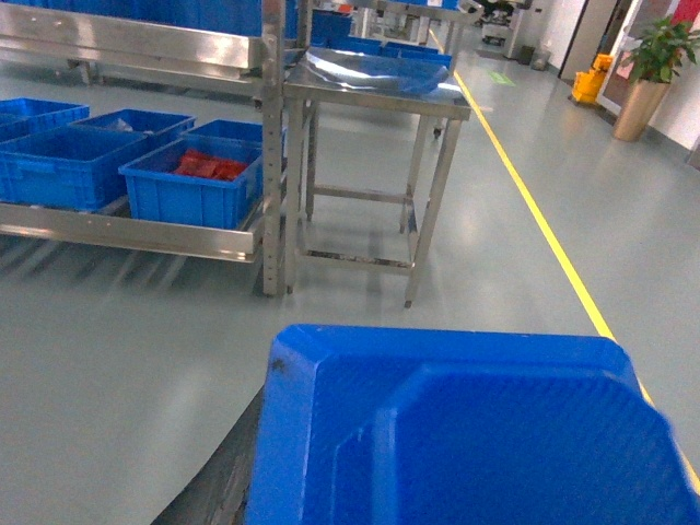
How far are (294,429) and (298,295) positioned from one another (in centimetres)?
165.0

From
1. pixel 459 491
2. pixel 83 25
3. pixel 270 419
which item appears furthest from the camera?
pixel 83 25

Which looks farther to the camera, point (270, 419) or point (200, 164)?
point (200, 164)

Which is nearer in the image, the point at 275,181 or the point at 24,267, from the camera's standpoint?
the point at 275,181

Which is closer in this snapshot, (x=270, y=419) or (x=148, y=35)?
(x=270, y=419)

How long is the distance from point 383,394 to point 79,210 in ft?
5.138

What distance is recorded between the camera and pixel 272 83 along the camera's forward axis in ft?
3.937

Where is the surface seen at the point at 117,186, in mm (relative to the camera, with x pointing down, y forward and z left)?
(-294, 1475, 810)

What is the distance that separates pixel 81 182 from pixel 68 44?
425 millimetres

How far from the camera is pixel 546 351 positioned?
0.081m

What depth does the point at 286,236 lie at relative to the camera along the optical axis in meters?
1.560

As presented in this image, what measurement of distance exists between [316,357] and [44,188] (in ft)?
5.266

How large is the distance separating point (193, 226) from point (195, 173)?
32.5 centimetres

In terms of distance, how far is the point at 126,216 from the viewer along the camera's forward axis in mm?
1429

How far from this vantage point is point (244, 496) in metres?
0.107

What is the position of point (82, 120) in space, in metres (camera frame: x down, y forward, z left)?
(-0.616, 1.763, 1.110)

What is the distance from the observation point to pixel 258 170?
152.6 centimetres

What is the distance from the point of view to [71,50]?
104.3 centimetres

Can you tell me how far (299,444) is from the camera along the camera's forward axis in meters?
0.075

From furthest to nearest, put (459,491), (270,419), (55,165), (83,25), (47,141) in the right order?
(47,141)
(55,165)
(83,25)
(270,419)
(459,491)

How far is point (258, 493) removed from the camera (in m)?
0.077

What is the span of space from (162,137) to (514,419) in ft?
6.405

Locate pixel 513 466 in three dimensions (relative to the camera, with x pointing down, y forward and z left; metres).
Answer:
(0.029, 0.066, -0.023)
